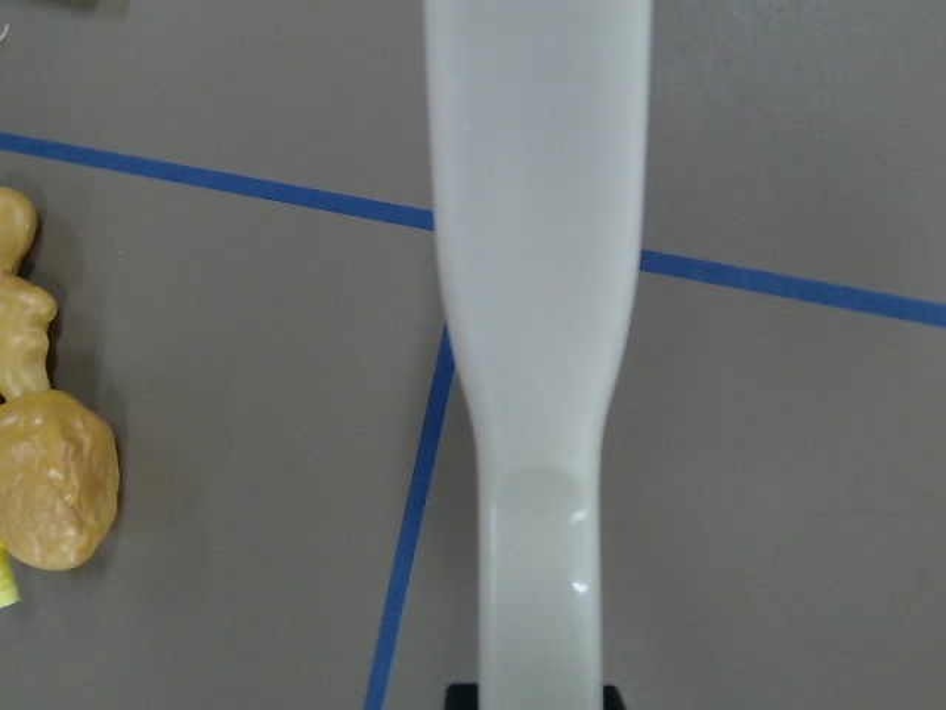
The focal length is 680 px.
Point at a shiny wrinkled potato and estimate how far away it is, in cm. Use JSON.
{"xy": [56, 447], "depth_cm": 34.3}
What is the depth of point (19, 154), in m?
0.398
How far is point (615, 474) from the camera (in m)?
0.335
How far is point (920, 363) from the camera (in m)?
0.306
